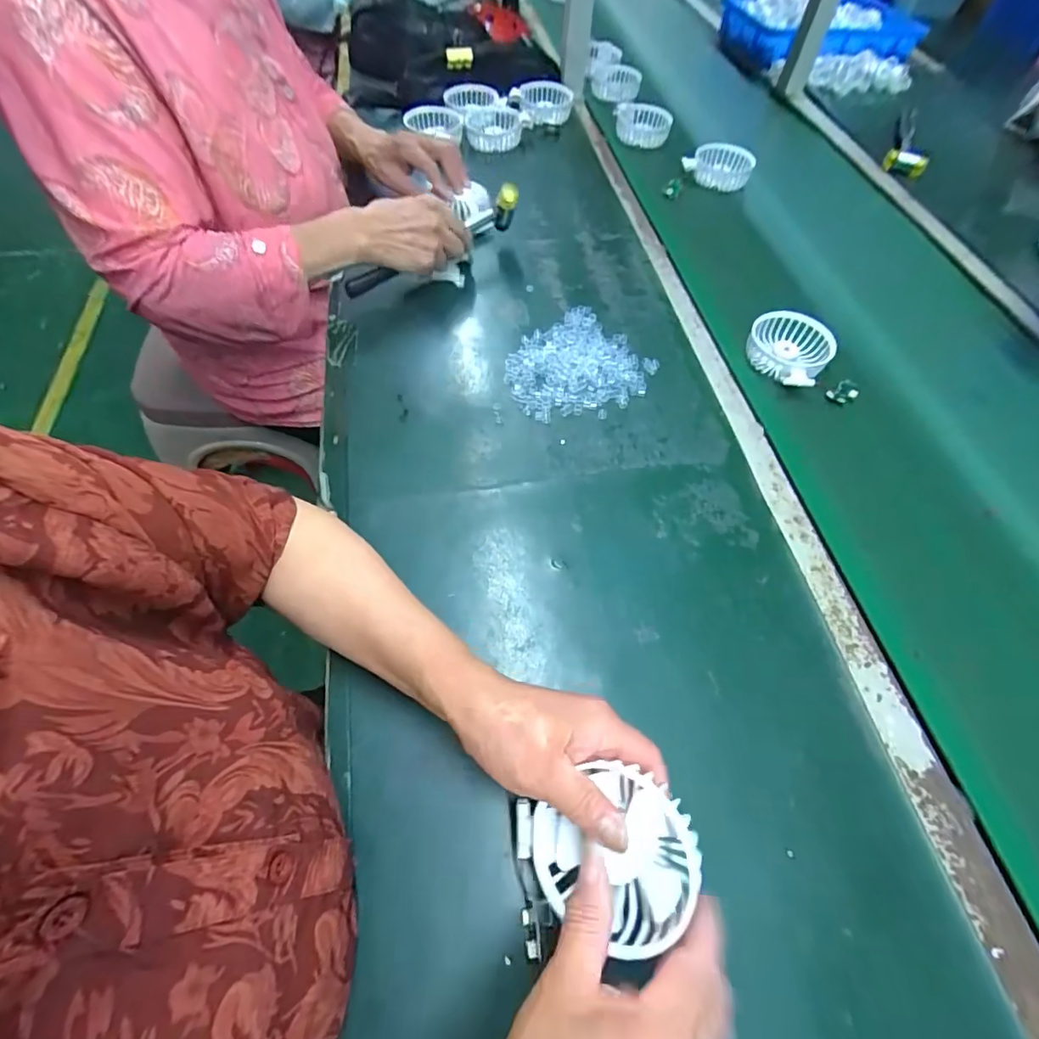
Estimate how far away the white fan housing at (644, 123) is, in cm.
84.0
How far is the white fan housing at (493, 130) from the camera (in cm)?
81.7
